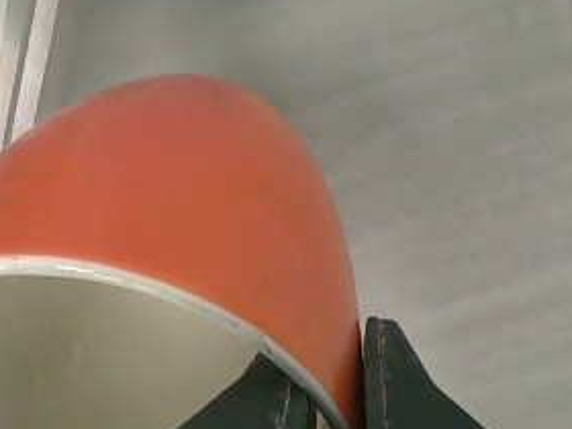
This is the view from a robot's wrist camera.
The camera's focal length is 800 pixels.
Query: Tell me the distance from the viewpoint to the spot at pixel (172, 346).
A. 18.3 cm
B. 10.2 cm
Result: A. 18.3 cm
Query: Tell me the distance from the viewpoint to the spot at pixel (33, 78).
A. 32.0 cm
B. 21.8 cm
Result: A. 32.0 cm
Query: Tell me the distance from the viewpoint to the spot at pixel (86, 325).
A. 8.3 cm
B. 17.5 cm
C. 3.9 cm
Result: B. 17.5 cm
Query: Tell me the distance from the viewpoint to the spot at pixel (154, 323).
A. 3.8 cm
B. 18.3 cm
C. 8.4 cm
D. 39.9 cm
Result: B. 18.3 cm
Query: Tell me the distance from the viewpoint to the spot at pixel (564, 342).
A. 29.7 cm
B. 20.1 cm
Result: A. 29.7 cm
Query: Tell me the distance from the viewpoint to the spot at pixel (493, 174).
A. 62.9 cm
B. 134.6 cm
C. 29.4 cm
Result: C. 29.4 cm
